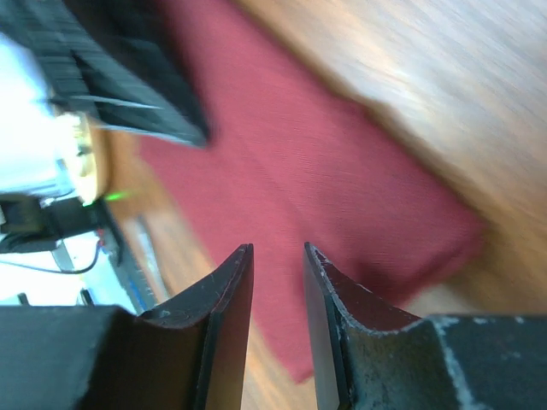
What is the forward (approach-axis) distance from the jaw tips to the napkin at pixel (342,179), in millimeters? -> 28
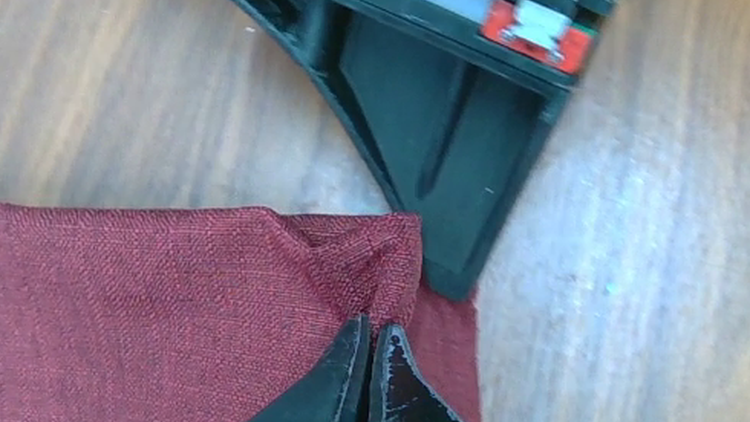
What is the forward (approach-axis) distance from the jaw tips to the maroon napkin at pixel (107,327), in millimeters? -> 20
